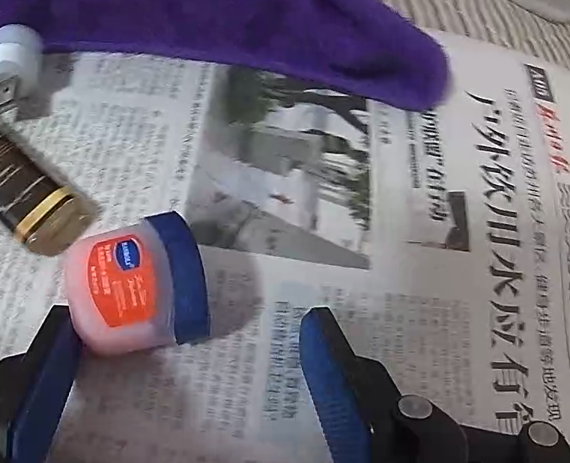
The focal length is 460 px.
Tell me how far into the scene point (262, 192) sits, measured from the camera. Measure in cm. Format: JSON -> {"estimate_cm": 14.8}
Which is nearer to us in this shot, point (422, 206) or point (223, 285)? Format: JSON -> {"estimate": "point (223, 285)"}
Point (154, 411) further away than point (136, 156)? Format: JSON -> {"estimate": false}
Who's farther from the camera here, point (528, 160) or point (539, 352)? Format: JSON -> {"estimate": "point (528, 160)"}
need distance point (223, 285) to point (262, 192)
Measure in cm. Format: JSON -> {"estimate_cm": 3.4}
